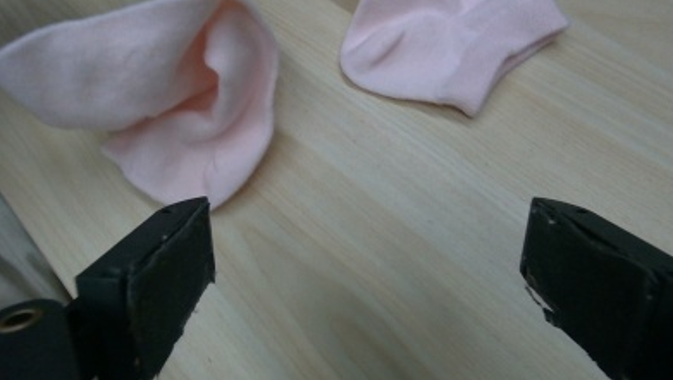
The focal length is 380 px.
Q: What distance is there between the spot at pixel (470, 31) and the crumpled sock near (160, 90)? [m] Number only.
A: 0.133
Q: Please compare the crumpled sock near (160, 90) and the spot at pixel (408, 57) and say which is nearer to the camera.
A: crumpled sock near (160, 90)
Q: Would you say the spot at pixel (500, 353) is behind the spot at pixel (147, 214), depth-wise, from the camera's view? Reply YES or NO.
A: NO
